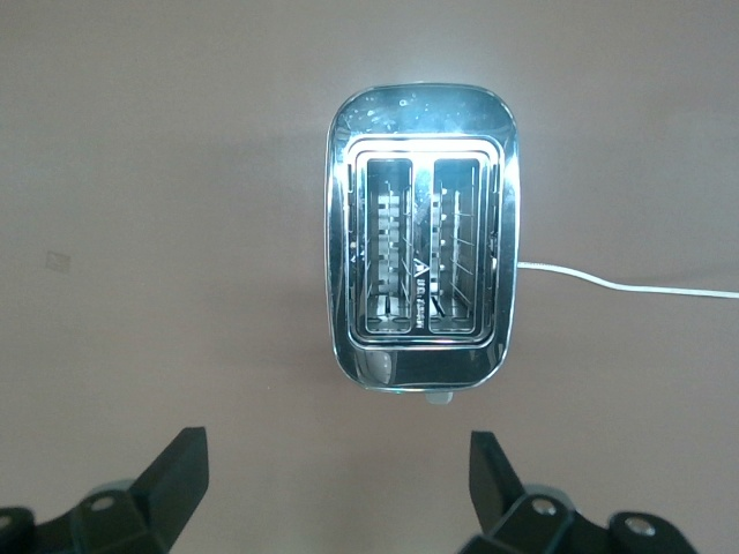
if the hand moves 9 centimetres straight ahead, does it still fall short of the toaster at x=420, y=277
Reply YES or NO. YES
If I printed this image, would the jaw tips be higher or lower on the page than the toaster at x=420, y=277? In the image, the jaw tips appear lower than the toaster at x=420, y=277.
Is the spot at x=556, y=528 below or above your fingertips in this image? The spot at x=556, y=528 appears below the fingertips in the image.
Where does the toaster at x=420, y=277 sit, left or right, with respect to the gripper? Right, as far as I can tell.
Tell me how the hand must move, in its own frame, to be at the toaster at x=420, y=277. Shift 5.3 centimetres right, 3.7 centimetres up and 21.1 centimetres forward.
